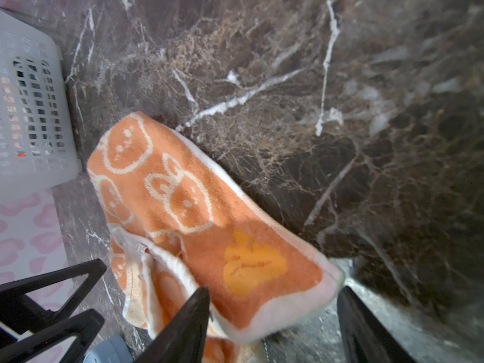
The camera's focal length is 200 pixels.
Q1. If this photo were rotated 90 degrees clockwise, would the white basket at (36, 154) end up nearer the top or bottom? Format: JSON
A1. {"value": "top"}

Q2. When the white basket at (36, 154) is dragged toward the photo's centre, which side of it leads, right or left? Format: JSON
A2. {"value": "right"}

